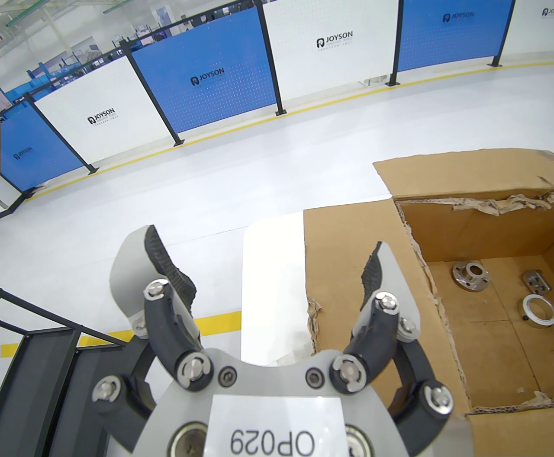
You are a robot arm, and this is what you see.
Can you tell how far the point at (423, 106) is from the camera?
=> 2.05 metres
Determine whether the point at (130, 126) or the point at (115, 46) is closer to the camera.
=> the point at (115, 46)
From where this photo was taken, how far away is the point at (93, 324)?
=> 1.26 metres
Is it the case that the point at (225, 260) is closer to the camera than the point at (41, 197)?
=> yes
